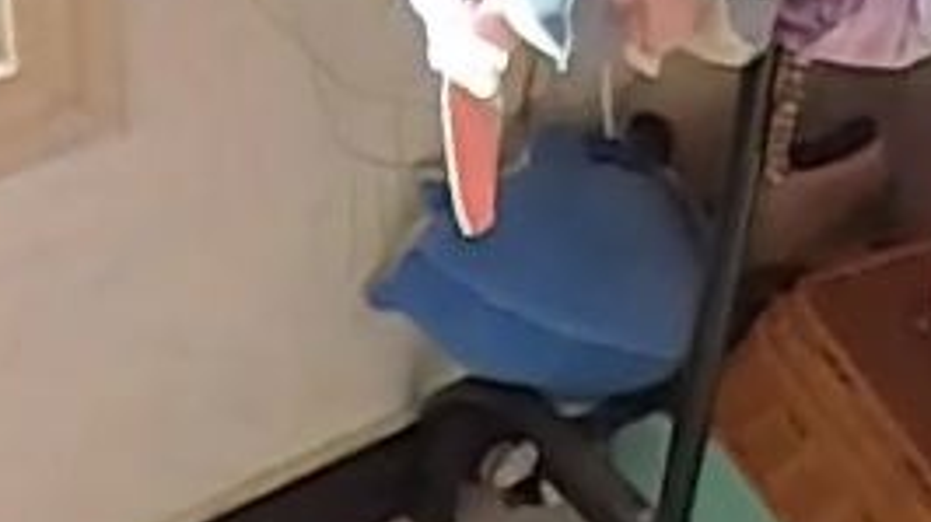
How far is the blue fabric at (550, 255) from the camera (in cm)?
113.0
